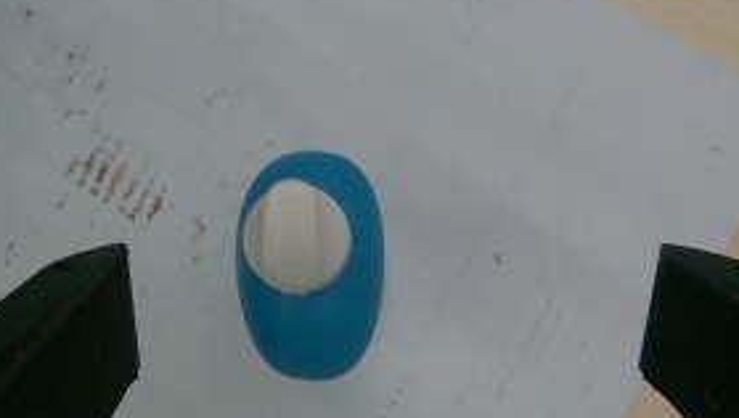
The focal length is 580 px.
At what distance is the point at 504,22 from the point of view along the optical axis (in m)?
0.384

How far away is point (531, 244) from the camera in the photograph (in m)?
0.361

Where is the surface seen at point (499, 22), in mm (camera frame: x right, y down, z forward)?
(83, -121, 384)

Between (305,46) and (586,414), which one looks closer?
(586,414)

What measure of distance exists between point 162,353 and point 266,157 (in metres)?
0.143

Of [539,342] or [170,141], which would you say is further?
[170,141]

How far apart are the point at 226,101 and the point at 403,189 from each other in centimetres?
13.2

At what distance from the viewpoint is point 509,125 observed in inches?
14.70

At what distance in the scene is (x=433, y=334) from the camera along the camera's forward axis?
35.4 centimetres

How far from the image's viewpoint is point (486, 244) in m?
0.362

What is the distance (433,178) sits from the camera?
0.369m

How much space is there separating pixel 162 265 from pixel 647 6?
1.195ft

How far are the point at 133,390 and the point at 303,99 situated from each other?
0.716 feet

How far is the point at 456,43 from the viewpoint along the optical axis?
38.3 cm

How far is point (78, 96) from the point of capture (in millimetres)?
386

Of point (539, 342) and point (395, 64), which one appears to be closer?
point (539, 342)

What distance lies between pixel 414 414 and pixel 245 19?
11.02 inches

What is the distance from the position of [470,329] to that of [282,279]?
0.664 ft

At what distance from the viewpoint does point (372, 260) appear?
216mm

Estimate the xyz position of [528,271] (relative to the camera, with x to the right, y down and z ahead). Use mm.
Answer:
(97, 38, 359)

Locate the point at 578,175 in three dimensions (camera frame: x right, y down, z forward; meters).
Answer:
(0.129, -0.020, 0.367)
